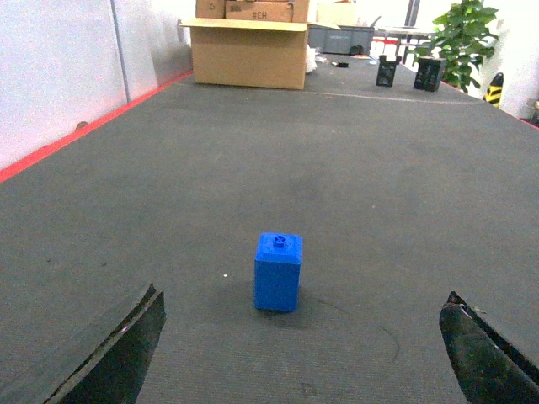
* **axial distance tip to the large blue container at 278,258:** 18.2 cm
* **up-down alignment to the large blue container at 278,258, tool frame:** 13.7 cm down
